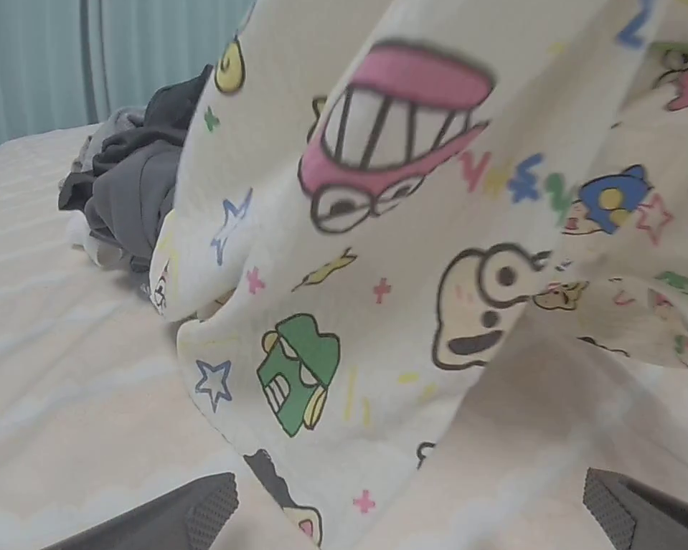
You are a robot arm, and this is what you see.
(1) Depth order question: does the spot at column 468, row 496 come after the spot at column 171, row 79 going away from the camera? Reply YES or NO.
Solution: NO.
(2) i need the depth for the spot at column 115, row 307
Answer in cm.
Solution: Around 25.5cm.
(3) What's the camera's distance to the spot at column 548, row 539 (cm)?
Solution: Around 12.0cm.
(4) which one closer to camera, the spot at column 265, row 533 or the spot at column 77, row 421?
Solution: The spot at column 265, row 533.
